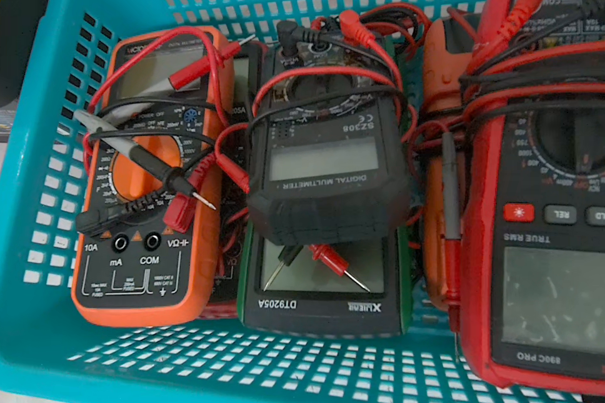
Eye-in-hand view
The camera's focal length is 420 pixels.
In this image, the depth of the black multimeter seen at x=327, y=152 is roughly 17.9 cm.
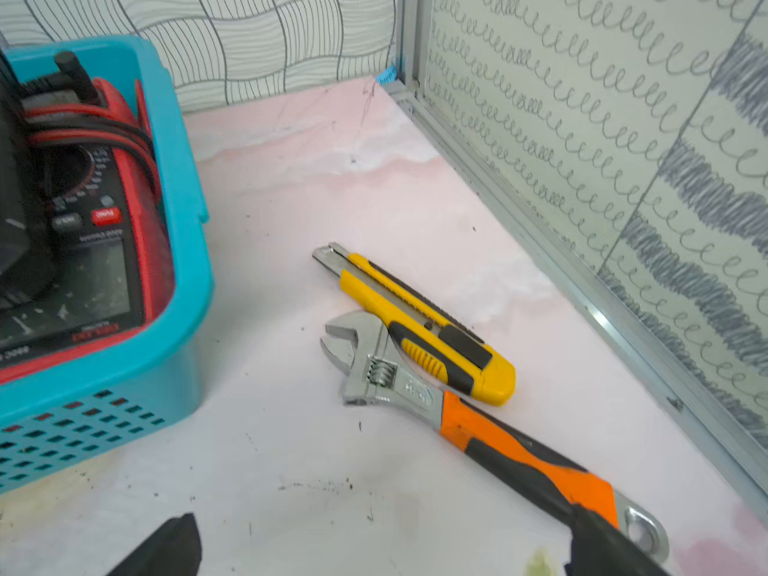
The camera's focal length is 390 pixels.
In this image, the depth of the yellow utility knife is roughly 23.7 cm.
